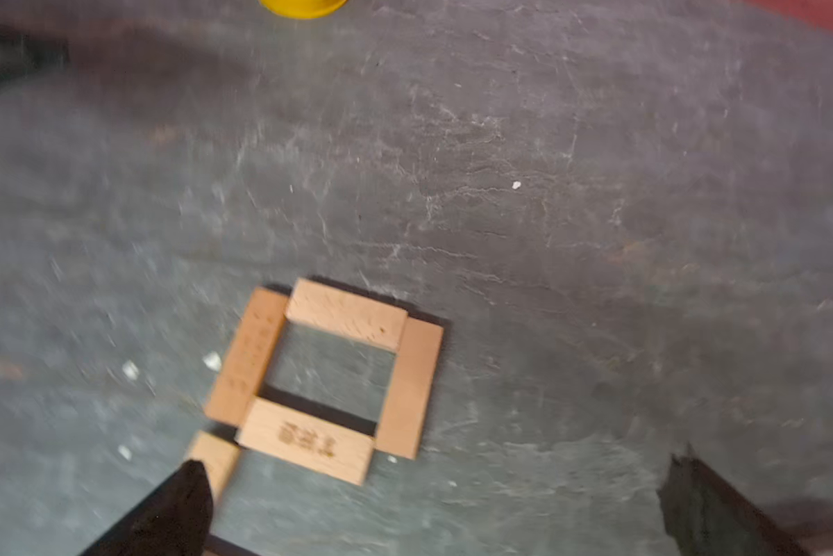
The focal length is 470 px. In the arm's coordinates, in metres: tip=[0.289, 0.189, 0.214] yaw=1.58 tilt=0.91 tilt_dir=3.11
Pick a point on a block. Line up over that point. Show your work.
Block: pixel (423, 337)
Spot straight below the gripper: (423, 478)
Error right in the image ≈ -0.001 m
Error up in the image ≈ 0.075 m
Image right, in the arm's axes = (cos(yaw), sin(yaw)) = (cos(1.58), sin(1.58)) = (-0.009, 1.000)
Image up, in the arm's axes = (-sin(yaw), cos(yaw)) = (-1.000, -0.009)
Move = error right · image right + error up · image up = -0.001 · (-0.009, 1.000) + 0.075 · (-1.000, -0.009) = (-0.075, -0.002) m
New position = tip + move = (0.289, 0.189) + (-0.075, -0.002) = (0.214, 0.187) m
Length of the move = √((-0.075)² + (-0.002)²) = 0.075 m
Lined up to begin with (within 0.02 m)? 0.075 ≥ 0.02, so no
